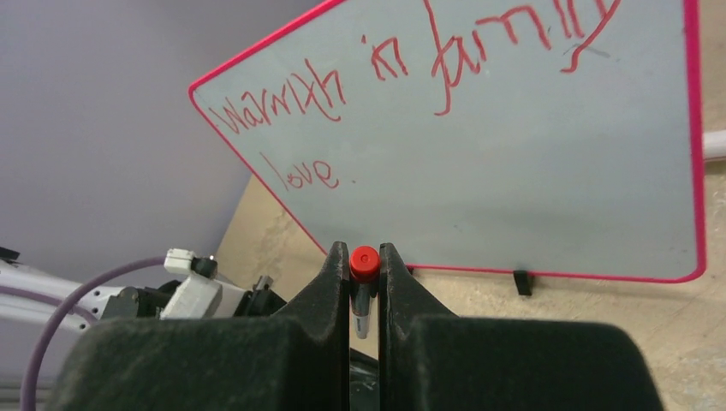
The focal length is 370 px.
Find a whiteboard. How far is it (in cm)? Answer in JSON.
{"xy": [470, 130], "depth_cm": 27.1}
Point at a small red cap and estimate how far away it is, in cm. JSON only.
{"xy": [364, 257], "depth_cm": 12.3}
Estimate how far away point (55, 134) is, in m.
0.617
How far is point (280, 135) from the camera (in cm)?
37.9
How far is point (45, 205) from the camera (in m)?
0.623
